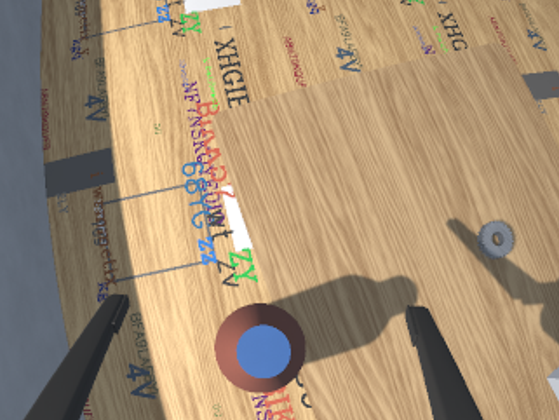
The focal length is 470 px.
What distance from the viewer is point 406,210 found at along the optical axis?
43.9cm

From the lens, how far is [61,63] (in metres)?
0.452

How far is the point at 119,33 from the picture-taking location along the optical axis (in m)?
0.465

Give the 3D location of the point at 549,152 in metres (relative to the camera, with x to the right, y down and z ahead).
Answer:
(0.309, -0.064, 0.471)

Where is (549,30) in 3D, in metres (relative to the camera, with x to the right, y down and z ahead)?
(0.362, -0.238, 0.521)

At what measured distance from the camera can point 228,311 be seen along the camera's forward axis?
40.3cm

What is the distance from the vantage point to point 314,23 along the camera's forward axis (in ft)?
1.595

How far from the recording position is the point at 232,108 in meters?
0.451

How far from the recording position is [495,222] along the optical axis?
0.431 metres

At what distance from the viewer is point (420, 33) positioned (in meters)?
0.495
